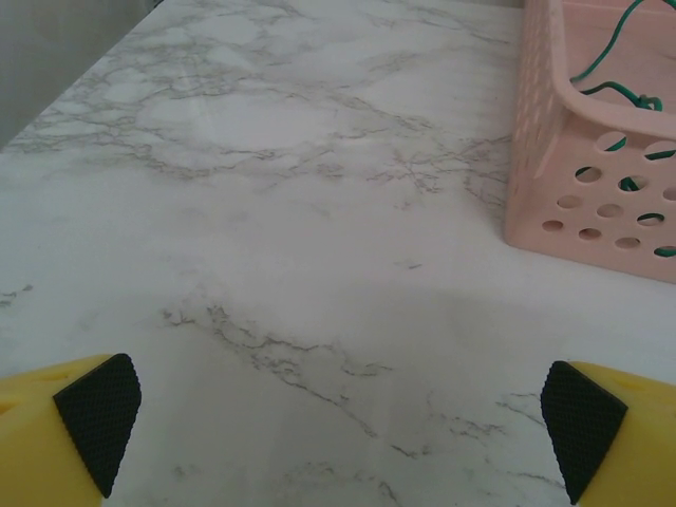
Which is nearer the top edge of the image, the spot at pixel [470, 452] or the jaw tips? the jaw tips
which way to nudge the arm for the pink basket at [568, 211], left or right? right
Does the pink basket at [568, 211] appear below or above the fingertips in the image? above
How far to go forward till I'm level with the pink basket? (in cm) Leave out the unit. 8.2
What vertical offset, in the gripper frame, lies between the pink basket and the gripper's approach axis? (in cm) up by 0.8
